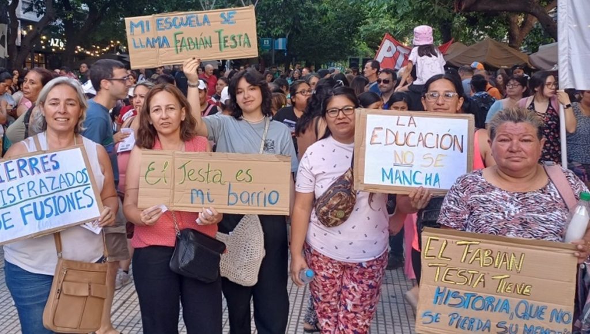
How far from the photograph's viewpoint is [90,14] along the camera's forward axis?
873 inches

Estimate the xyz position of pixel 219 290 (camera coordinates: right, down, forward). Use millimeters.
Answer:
(-429, 705, 3186)

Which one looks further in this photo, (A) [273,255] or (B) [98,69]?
(B) [98,69]

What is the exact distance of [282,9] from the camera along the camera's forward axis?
26.6 m

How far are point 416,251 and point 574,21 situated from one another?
181 centimetres

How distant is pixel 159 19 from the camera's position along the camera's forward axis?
3727mm

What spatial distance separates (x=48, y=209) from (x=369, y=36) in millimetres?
43342

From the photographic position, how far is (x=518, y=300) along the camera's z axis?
2457 millimetres

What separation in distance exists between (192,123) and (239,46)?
788 mm

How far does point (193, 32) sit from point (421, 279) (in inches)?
86.6

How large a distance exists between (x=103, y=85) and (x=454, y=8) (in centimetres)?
1139

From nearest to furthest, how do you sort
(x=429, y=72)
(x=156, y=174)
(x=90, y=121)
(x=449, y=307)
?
(x=449, y=307), (x=156, y=174), (x=90, y=121), (x=429, y=72)

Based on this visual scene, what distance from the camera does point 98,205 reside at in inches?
116

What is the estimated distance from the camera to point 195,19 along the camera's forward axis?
368cm

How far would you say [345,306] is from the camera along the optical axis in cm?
325

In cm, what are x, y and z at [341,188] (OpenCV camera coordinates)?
(26, 12, 311)

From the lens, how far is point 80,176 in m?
2.94

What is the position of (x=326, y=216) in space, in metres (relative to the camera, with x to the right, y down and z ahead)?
(0.18, 0.28, 3.12)

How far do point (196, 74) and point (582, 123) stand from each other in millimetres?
3502

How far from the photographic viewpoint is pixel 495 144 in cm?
266

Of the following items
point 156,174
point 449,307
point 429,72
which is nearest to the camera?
point 449,307

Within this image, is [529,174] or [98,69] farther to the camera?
[98,69]

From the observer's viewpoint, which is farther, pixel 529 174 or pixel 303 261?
pixel 303 261
